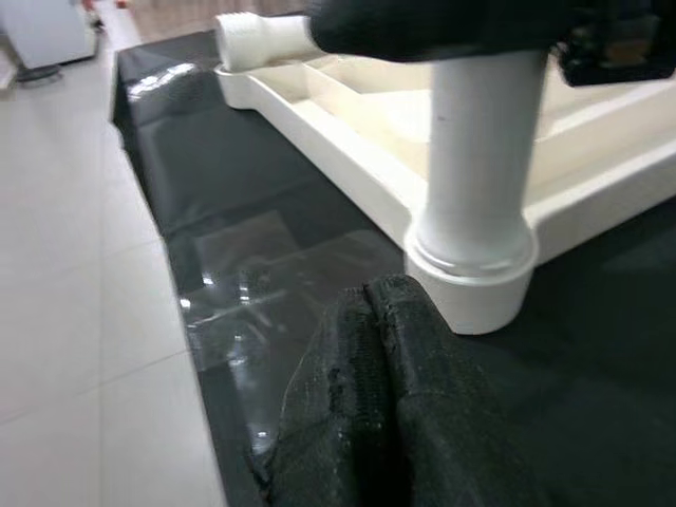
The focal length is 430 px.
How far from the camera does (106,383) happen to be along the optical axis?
3.255 ft

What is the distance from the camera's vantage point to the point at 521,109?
131 mm

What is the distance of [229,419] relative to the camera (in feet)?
0.58

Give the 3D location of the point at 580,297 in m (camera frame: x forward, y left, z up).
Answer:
(0.203, -0.112, -0.019)

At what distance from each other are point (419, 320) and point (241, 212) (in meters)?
0.23

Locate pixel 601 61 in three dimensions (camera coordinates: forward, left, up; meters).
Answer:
(0.107, -0.065, 0.050)

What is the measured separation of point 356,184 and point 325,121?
0.423 feet

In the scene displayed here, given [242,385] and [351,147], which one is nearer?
[242,385]

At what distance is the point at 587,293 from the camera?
0.672 feet

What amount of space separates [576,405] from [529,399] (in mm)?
17

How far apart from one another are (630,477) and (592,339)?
2.27 inches

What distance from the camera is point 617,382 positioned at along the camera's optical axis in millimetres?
169

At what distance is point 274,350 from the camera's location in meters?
0.20

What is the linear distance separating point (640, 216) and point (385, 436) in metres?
0.25

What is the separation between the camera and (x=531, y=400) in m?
0.17

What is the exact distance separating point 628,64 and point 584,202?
10.9 centimetres

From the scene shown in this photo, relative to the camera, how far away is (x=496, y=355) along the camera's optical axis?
0.597ft

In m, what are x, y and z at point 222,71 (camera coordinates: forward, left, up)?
(0.412, 0.119, 0.181)

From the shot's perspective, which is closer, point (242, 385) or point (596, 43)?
point (596, 43)

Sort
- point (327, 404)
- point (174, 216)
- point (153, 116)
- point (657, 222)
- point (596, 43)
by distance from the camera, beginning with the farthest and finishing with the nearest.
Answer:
point (153, 116) > point (174, 216) > point (657, 222) > point (596, 43) > point (327, 404)

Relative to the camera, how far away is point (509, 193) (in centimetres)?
15.3

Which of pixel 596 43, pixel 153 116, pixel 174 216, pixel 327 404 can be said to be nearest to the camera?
pixel 327 404

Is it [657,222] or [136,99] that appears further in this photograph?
[136,99]
